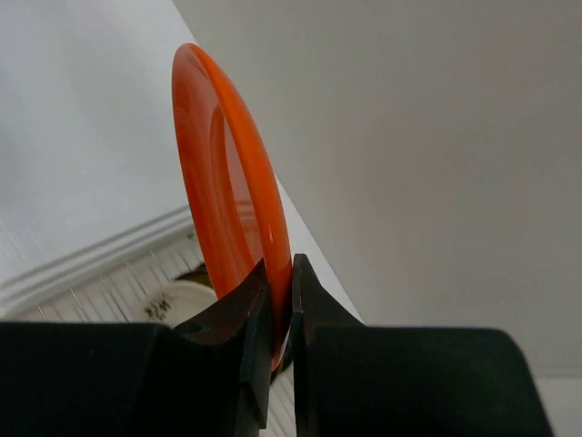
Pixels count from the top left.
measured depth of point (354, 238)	61.2 centimetres
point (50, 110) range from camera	44.5 centimetres
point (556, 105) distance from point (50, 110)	59.2 centimetres
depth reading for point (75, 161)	44.3 centimetres
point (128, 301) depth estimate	40.7 centimetres
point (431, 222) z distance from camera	51.5 centimetres
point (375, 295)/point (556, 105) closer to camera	Point (556, 105)
